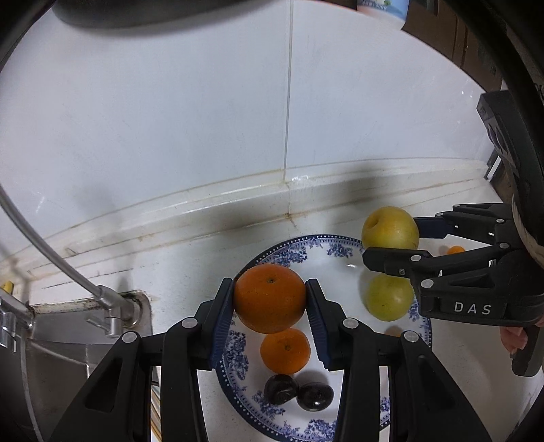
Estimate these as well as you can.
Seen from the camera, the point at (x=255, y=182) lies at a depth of 0.22m.
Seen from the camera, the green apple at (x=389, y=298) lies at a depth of 0.15m.
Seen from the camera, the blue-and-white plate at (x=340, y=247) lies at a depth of 0.22m.
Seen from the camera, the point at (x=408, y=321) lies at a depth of 0.16m.
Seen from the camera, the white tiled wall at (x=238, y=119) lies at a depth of 0.16m.
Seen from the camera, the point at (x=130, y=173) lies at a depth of 0.16m.
